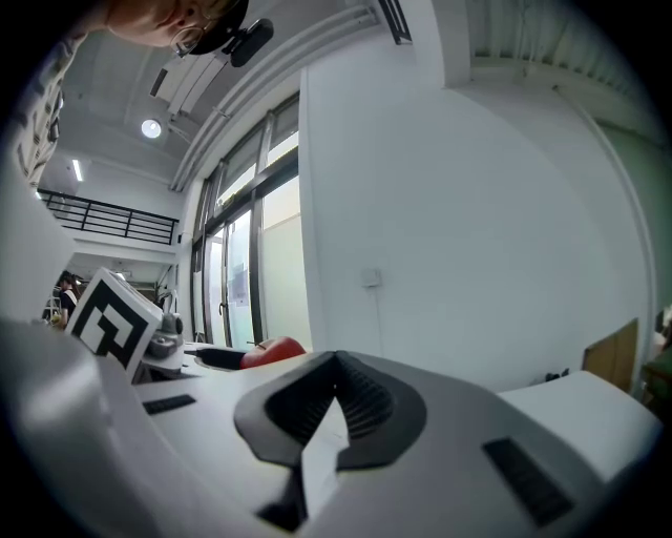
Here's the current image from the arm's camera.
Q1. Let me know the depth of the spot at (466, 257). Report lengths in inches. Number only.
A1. 20.6

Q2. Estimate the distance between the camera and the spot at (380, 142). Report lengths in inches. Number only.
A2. 28.7

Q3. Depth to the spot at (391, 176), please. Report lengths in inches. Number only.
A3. 27.3

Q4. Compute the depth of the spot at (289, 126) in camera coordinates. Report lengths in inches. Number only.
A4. 67.8

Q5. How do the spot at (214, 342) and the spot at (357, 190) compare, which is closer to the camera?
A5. spot at (357, 190)

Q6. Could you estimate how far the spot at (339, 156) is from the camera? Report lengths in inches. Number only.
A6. 33.4

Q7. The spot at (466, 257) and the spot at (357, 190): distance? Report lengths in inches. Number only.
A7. 23.6

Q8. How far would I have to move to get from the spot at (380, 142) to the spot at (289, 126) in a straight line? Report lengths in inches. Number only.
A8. 73.7

